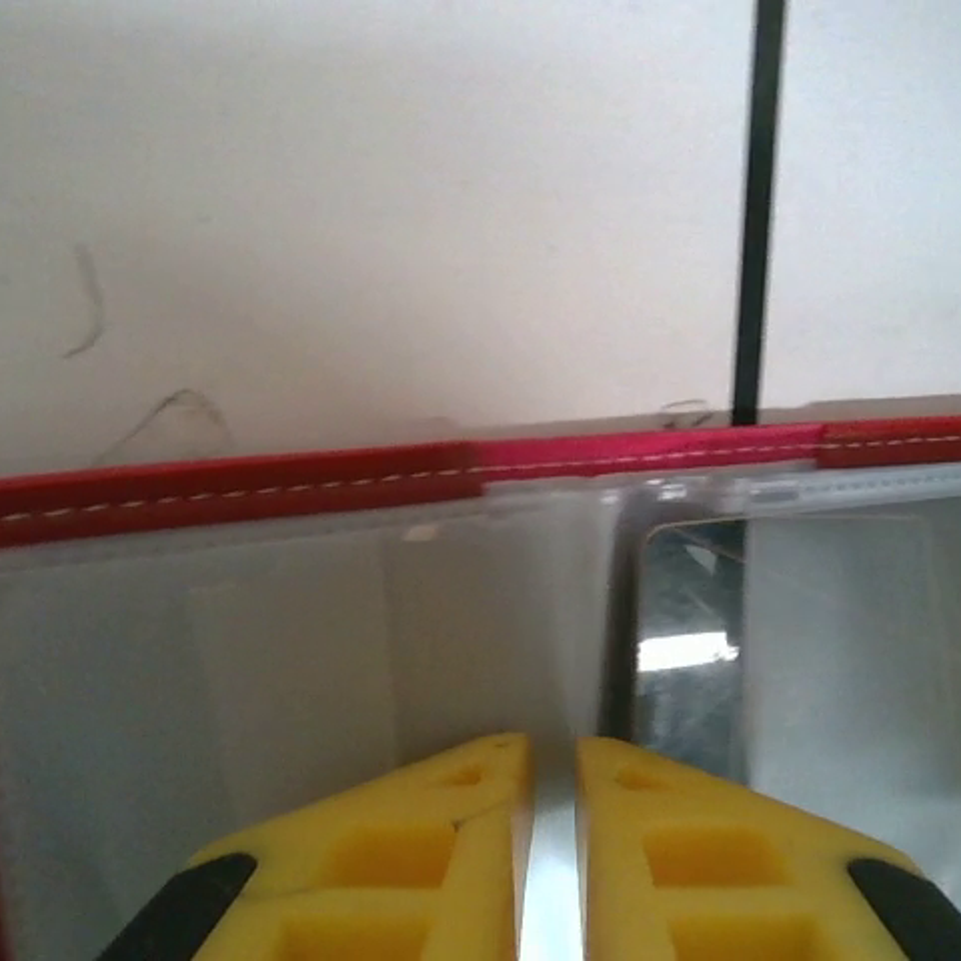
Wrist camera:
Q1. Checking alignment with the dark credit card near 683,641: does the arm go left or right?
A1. Right

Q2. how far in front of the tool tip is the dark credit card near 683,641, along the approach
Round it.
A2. Approx. 1 cm

